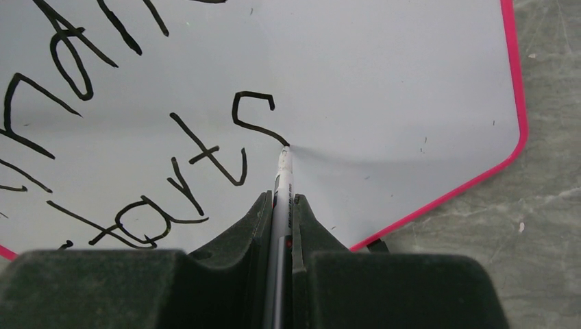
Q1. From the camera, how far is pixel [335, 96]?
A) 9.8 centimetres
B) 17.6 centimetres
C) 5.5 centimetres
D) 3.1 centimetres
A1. B

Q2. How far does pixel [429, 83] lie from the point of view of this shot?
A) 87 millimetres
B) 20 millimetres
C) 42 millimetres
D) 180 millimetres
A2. D

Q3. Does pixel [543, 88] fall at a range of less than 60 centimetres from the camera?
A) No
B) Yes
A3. B

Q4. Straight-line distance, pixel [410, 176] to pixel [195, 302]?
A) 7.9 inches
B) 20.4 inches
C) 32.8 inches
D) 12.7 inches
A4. A

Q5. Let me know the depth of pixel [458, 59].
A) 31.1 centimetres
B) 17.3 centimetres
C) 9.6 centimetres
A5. B

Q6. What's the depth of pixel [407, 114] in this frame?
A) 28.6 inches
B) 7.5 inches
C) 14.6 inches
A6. B

